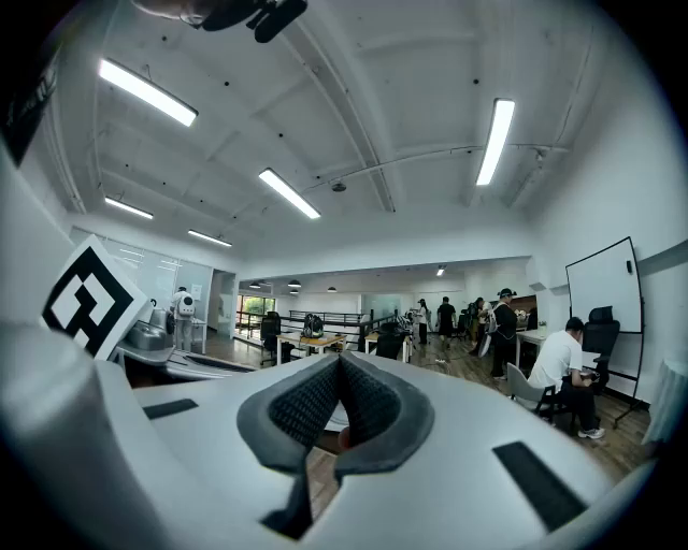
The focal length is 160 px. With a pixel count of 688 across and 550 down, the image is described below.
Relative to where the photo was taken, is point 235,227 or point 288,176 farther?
point 235,227

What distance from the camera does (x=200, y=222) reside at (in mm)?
3845

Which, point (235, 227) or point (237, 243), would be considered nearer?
point (235, 227)

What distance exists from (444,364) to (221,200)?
6.27m

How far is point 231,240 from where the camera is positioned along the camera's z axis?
4.88m

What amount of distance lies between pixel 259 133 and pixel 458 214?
3757mm

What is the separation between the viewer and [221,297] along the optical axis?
16.363 feet

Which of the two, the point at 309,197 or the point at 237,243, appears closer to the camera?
the point at 309,197

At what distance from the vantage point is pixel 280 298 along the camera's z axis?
5156 mm

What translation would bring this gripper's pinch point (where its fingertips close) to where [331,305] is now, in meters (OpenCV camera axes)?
(-0.332, 0.969, 4.852)

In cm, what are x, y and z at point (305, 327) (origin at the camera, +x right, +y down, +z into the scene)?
(-64.1, 95.1, 271.5)

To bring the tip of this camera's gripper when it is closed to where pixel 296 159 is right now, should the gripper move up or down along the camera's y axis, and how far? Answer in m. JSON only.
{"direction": "up", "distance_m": 1.931}

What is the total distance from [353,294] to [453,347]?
3396 mm

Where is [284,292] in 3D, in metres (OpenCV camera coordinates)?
(-1.921, 0.660, 5.154)

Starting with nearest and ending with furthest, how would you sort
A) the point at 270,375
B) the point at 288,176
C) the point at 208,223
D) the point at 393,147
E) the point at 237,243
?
the point at 270,375 < the point at 393,147 < the point at 288,176 < the point at 208,223 < the point at 237,243

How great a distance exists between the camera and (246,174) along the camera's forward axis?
2.53m

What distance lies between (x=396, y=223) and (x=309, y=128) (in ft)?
7.86

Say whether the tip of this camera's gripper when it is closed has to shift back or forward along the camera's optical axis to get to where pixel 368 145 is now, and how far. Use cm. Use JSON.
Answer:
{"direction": "forward", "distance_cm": 175.2}

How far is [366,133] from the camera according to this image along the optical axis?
65.88 inches

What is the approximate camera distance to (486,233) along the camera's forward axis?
2429mm

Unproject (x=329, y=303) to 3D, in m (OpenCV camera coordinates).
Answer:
(-0.407, 0.959, 4.979)

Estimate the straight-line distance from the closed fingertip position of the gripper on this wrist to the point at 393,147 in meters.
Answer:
2.71

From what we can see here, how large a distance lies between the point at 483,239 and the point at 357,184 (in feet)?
8.56

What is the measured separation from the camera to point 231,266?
4.88m

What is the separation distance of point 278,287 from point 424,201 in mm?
4833

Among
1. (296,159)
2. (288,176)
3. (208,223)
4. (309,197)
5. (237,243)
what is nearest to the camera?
(296,159)

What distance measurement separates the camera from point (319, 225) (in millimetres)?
4095
